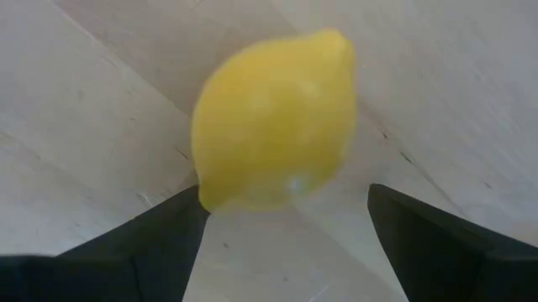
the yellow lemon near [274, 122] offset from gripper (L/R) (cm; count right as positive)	-0.8
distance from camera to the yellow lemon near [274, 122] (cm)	9.3
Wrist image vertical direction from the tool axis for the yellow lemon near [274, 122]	up
